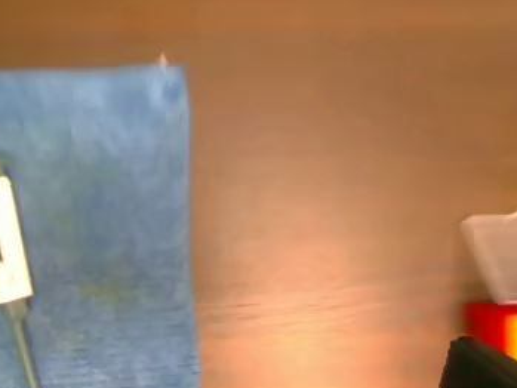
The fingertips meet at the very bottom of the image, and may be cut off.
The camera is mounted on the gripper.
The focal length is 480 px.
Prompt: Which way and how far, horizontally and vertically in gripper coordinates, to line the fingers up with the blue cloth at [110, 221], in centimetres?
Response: 10.1 centimetres left and 13.7 centimetres down

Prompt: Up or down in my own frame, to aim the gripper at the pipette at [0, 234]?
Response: down

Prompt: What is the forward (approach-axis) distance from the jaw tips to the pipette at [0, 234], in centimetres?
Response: 25.4 centimetres

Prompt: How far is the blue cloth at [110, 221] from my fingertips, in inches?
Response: 13.2 inches

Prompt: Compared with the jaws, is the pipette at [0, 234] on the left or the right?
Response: left

